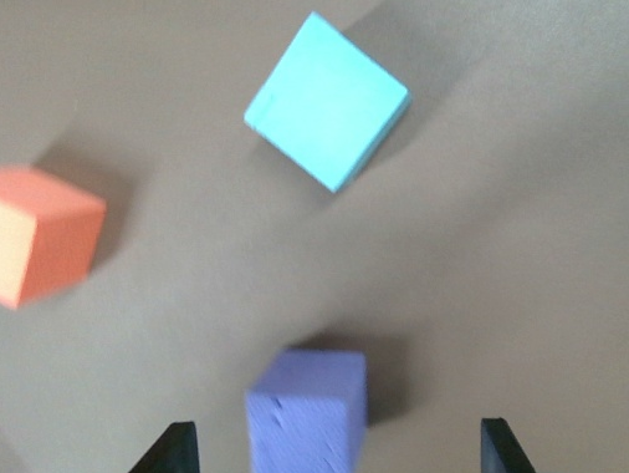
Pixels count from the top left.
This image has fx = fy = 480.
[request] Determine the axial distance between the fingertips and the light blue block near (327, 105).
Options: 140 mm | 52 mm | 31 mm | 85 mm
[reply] 85 mm
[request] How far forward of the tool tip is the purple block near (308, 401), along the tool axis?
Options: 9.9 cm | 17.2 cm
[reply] 9.9 cm
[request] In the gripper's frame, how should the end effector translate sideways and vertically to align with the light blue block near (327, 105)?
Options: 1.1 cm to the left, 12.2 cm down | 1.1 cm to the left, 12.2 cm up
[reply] 1.1 cm to the left, 12.2 cm up
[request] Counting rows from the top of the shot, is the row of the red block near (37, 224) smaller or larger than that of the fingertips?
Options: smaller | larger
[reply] smaller
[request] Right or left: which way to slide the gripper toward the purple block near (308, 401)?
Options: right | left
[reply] left
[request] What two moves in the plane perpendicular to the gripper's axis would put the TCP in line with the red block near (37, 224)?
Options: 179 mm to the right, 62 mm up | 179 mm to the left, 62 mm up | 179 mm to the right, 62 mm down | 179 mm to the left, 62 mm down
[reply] 179 mm to the left, 62 mm up
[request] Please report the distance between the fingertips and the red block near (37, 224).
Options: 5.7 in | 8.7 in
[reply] 8.7 in
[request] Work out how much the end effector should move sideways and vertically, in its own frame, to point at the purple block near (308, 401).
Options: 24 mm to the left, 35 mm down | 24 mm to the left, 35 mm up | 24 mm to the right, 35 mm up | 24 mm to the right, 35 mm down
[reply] 24 mm to the left, 35 mm down
